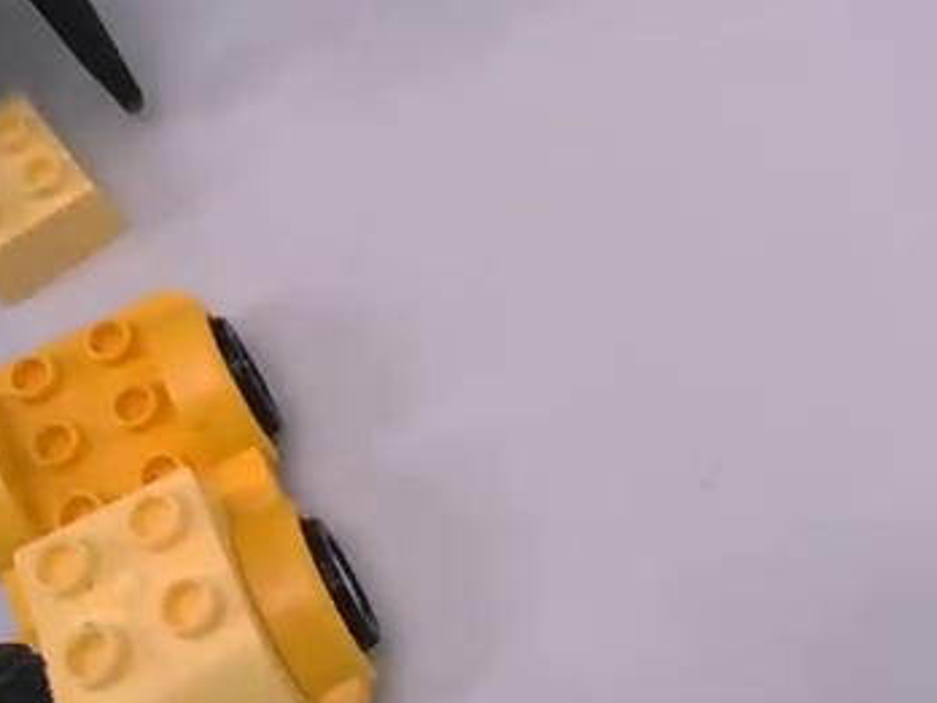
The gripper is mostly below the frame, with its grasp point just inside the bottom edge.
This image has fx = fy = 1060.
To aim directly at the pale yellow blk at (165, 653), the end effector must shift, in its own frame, down.
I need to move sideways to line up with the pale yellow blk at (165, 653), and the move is 6 cm to the left.
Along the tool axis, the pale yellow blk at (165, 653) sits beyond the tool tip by 6 cm.
